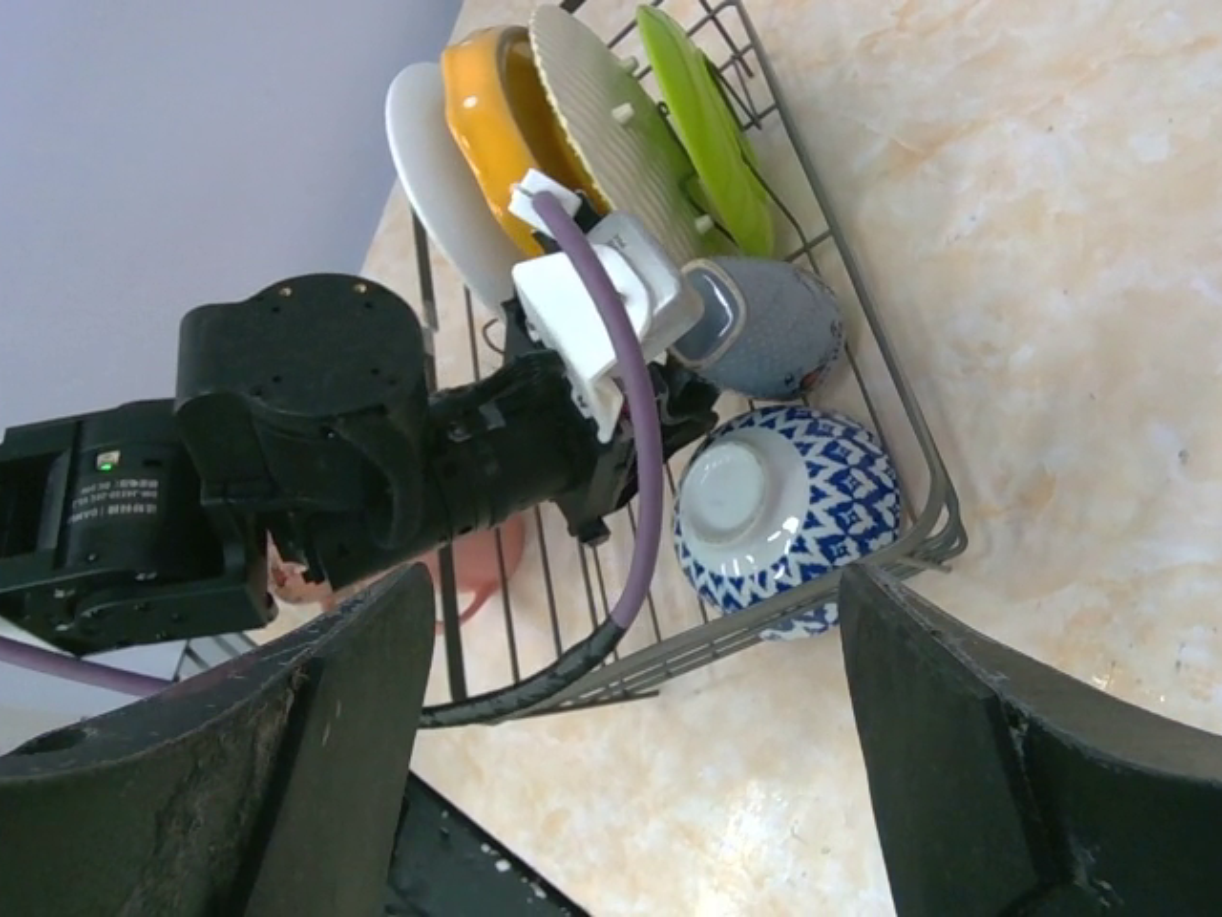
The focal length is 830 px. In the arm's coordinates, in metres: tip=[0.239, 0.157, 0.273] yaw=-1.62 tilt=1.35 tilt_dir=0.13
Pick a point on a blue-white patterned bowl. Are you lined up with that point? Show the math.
Blue-white patterned bowl: pixel (791, 486)
Spot straight below the gripper: (1028, 718)
Error right in the picture ≈ -0.063 m
Error up in the picture ≈ 0.094 m
Picture right, in the arm's axes = (cos(yaw), sin(yaw)) = (cos(-1.62), sin(-1.62)) = (-0.049, -0.999)
Picture up, in the arm's axes = (-sin(yaw), cos(yaw)) = (0.999, -0.049)
Move = error right · picture right + error up · picture up = -0.063 · (-0.049, -0.999) + 0.094 · (0.999, -0.049) = (0.097, 0.058) m
Goal = tip + move = (0.239, 0.157) + (0.097, 0.058) = (0.336, 0.215) m
Length of the move = √(0.097² + 0.058²) = 0.113 m
Lined up (within 0.02 m)? 0.113 ≥ 0.02, so no
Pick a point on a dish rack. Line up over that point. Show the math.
Dish rack: pixel (560, 591)
Spot straight below the gripper: (1028, 718)
Error right in the picture ≈ -0.268 m
Error up in the picture ≈ 0.097 m
Picture right, in the arm's axes = (cos(yaw), sin(yaw)) = (cos(-1.62), sin(-1.62)) = (-0.049, -0.999)
Picture up, in the arm's axes = (-sin(yaw), cos(yaw)) = (0.999, -0.049)
Move = error right · picture right + error up · picture up = -0.268 · (-0.049, -0.999) + 0.097 · (0.999, -0.049) = (0.110, 0.263) m
Goal = tip + move = (0.239, 0.157) + (0.110, 0.263) = (0.349, 0.420) m
Length of the move = √(0.110² + 0.263²) = 0.285 m
Lined up already (within 0.02 m)? 0.285 ≥ 0.02, so no
